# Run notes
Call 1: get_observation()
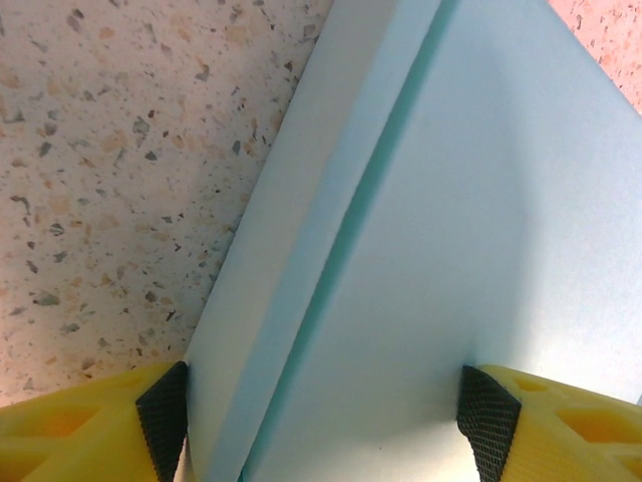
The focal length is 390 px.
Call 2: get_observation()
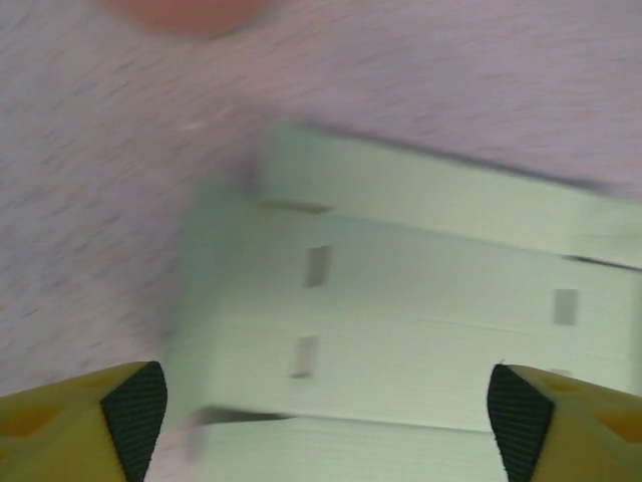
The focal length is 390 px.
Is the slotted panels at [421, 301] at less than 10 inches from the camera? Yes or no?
Yes.

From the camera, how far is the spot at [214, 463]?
Maybe 7.0 inches.

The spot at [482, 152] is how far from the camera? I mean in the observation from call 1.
Approximately 3.0 inches.

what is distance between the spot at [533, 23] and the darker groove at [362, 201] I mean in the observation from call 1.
I get 1.8 inches.

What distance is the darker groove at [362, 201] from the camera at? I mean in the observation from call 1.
2.7 inches or so.

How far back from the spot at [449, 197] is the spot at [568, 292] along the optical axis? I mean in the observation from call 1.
About 0.9 inches further away.

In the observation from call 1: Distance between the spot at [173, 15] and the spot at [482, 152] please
2.7 inches

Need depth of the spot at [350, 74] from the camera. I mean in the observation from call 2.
9.0 inches from the camera.

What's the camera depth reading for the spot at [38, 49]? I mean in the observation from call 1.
2.8 inches.

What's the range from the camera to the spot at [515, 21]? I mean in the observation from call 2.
I'd estimate 10.2 inches.

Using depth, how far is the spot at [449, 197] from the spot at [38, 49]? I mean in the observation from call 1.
approx 3.2 inches

